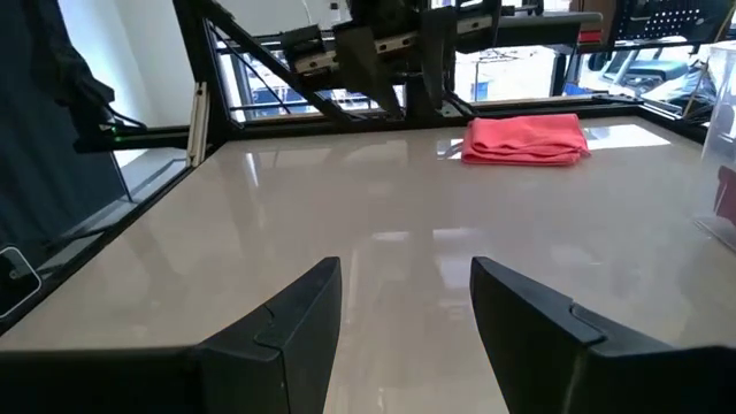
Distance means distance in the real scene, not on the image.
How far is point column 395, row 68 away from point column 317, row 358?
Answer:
Point column 395, row 68 and point column 317, row 358 sit about 25.9 cm from each other.
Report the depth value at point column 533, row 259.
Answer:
Along the camera's viewing axis, point column 533, row 259 is 32.0 cm out.
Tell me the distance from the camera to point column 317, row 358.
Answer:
Looking through the camera, point column 317, row 358 is about 8.0 cm away.
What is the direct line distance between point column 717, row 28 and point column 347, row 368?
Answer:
The 3D distance between point column 717, row 28 and point column 347, row 368 comes to 269.3 cm.
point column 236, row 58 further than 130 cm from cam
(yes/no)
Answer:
No.
